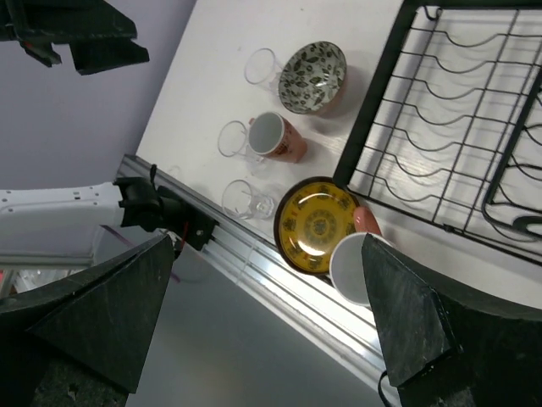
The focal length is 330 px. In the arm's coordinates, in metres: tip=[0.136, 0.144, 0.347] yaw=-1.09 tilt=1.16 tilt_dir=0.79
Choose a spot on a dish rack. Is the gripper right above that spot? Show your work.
Dish rack: pixel (443, 148)
Going straight down, the gripper lands at: (425, 258)
Gap right in the image ≈ 0.031 m
Gap up in the image ≈ 0.136 m
Image right, in the arm's axes = (cos(yaw), sin(yaw)) = (cos(-1.09), sin(-1.09)) = (0.462, -0.887)
Image up, in the arm's axes = (-sin(yaw), cos(yaw)) = (0.887, 0.462)
Move = gap right × image right + gap up × image up = 0.031 × (0.462, -0.887) + 0.136 × (0.887, 0.462) = (0.135, 0.035) m
New position = tip + move = (0.136, 0.144) + (0.135, 0.035) = (0.271, 0.179) m
Distance to move = √(0.135² + 0.035²) = 0.139 m
Lined up (within 0.02 m)? 0.139 ≥ 0.02, so no
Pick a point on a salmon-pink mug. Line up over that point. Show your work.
Salmon-pink mug: pixel (273, 139)
Going straight down, the gripper lands at: (425, 258)
Gap right in the image ≈ -0.187 m
Gap up in the image ≈ 0.175 m
Image right, in the arm's axes = (cos(yaw), sin(yaw)) = (cos(-1.09), sin(-1.09)) = (0.462, -0.887)
Image up, in the arm's axes = (-sin(yaw), cos(yaw)) = (0.887, 0.462)
Move = gap right × image right + gap up × image up = -0.187 × (0.462, -0.887) + 0.175 × (0.887, 0.462) = (0.069, 0.247) m
New position = tip + move = (0.136, 0.144) + (0.069, 0.247) = (0.205, 0.391) m
Distance to move = √(0.069² + 0.247²) = 0.256 m
Already lined up (within 0.02 m)? 0.256 ≥ 0.02, so no
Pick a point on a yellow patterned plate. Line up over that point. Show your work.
Yellow patterned plate: pixel (315, 212)
Going straight down, the gripper lands at: (425, 258)
Gap right in the image ≈ -0.160 m
Gap up in the image ≈ 0.073 m
Image right, in the arm's axes = (cos(yaw), sin(yaw)) = (cos(-1.09), sin(-1.09)) = (0.462, -0.887)
Image up, in the arm's axes = (-sin(yaw), cos(yaw)) = (0.887, 0.462)
Move = gap right × image right + gap up × image up = -0.160 × (0.462, -0.887) + 0.073 × (0.887, 0.462) = (-0.009, 0.176) m
New position = tip + move = (0.136, 0.144) + (-0.009, 0.176) = (0.127, 0.320) m
Distance to move = √((-0.009)² + 0.176²) = 0.176 m
Already lined up (within 0.02 m)? 0.176 ≥ 0.02, so no
